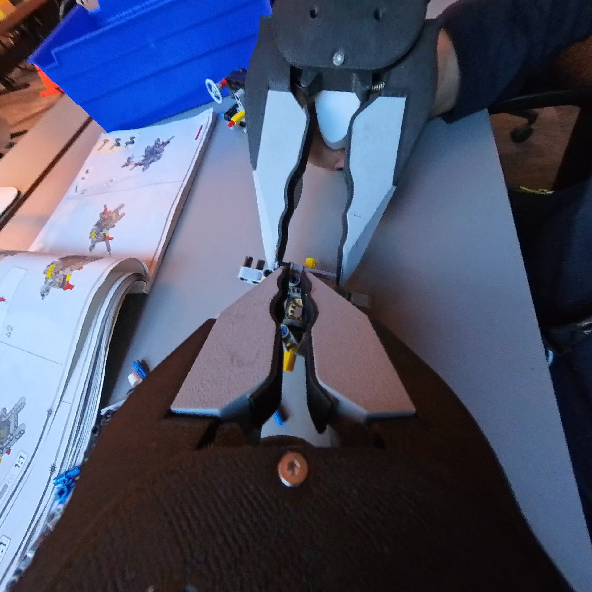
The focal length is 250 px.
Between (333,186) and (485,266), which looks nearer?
(485,266)

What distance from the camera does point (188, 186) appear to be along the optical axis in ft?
0.912

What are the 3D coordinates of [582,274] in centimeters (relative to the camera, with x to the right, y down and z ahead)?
(18.2, -1.4, 15.8)

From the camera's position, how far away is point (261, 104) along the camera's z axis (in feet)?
0.443

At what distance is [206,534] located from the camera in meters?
0.042

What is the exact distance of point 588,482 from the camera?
6.26 inches

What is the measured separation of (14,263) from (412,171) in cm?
35.2

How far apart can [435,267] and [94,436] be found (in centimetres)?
26.2

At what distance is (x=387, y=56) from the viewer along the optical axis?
11.8 cm

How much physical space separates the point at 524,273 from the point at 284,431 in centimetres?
18.0

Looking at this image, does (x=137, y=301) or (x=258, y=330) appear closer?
(x=258, y=330)

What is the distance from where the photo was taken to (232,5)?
277 mm

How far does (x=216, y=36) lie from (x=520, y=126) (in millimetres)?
1290

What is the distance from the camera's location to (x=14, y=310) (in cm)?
19.8

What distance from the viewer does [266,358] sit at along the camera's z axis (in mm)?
79

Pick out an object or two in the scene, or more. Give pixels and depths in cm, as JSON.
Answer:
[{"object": "small brick assembly", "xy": [294, 304], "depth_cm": 14.6}, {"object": "blue bin", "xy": [154, 57], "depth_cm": 30.7}, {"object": "grey table", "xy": [432, 288], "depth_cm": 16.7}]

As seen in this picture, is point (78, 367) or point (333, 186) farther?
point (333, 186)

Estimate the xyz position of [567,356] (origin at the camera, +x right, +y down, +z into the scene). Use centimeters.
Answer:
(16.9, 3.8, 15.4)
